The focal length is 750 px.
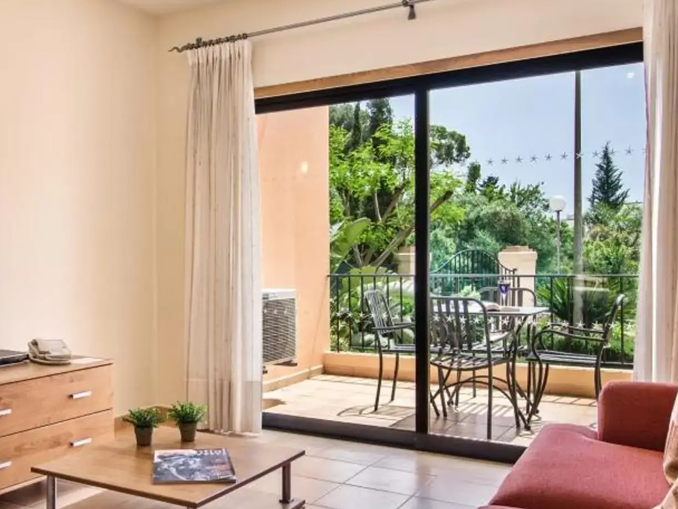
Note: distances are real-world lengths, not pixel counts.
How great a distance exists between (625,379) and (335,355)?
1793mm

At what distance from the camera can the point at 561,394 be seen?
4.46 m

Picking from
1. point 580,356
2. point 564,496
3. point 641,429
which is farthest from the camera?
point 580,356

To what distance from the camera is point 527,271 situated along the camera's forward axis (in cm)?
428

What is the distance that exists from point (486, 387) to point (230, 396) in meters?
1.51

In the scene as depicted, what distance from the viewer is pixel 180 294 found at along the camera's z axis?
16.1ft

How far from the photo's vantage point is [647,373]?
3639 mm

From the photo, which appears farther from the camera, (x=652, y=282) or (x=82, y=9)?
(x=82, y=9)

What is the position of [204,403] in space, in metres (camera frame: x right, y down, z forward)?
(-0.86, 0.94, 4.59)

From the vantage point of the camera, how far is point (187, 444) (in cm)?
256

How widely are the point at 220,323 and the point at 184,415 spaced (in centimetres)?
205

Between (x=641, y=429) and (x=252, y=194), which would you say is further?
(x=252, y=194)

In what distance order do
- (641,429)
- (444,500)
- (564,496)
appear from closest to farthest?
(564,496), (641,429), (444,500)

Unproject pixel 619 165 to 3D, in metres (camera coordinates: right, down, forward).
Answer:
(1.35, -0.44, 4.04)

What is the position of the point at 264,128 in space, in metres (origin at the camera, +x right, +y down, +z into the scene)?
(-0.54, -0.85, 5.10)

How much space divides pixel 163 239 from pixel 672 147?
9.84 feet

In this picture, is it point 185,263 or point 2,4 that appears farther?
point 185,263

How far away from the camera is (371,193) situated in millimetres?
4702

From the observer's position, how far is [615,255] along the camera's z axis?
4063 mm

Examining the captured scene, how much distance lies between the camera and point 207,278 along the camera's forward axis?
4636 mm

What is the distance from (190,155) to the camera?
15.5 ft

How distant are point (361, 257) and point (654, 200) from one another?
1.70m

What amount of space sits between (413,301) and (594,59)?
5.17 feet
